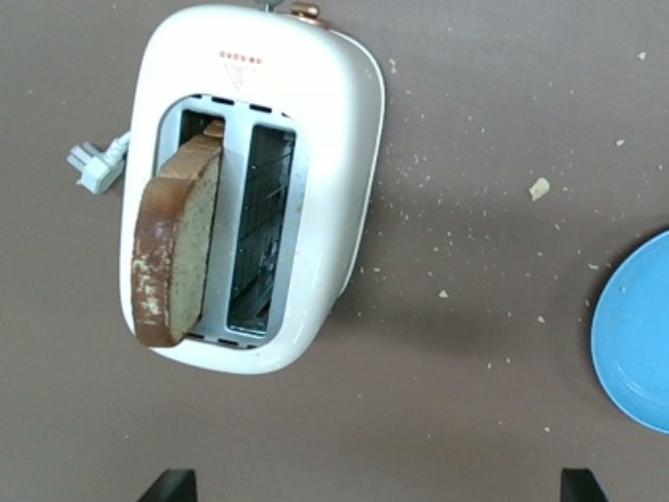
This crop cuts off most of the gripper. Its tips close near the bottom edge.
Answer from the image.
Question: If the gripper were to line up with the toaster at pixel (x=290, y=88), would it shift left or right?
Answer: Going by the photo, left.

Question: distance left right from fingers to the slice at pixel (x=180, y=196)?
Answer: For the slice at pixel (x=180, y=196): 10.8 centimeters to the left.

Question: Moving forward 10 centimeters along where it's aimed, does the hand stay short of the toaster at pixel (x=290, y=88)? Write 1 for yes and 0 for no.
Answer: 1

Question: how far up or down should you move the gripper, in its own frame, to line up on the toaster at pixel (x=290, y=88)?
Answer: The up/down offset of the toaster at pixel (x=290, y=88) from the tool axis, in gripper coordinates, is 13.6 centimeters up.

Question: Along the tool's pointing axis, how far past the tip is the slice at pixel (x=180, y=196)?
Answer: Approximately 14.4 centimeters.

